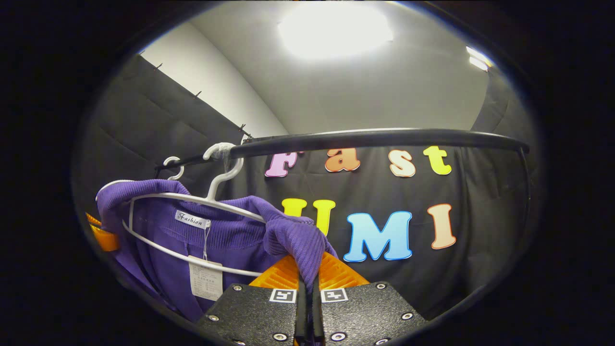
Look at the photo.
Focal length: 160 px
Can you measure the cardigan at (230, 240) to the spot at pixel (402, 190)? 0.850 m.
Distance, the spot at pixel (355, 161) to the spot at pixel (415, 166)? 0.405 m.
which is nearer, the cardigan at (230, 240) or the spot at pixel (368, 261) The cardigan at (230, 240).
Please report the distance between the lens and the spot at pixel (230, 248). 0.158 m.
Distance from camera to the spot at pixel (402, 190): does it exceed 0.5 m? Yes.
Which of these is closer to the viewer: the spot at pixel (337, 227) or the spot at pixel (332, 193)? The spot at pixel (337, 227).
